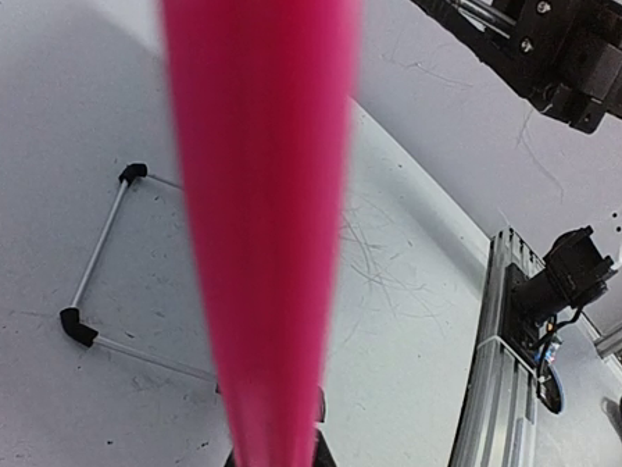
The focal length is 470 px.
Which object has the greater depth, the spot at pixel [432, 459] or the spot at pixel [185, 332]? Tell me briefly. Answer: That's the spot at pixel [432, 459].
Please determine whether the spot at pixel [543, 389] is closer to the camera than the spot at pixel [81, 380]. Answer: no
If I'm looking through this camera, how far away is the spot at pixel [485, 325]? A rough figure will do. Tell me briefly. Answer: Approximately 21 inches.
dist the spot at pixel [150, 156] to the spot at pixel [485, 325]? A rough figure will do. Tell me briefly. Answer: Approximately 17 inches.
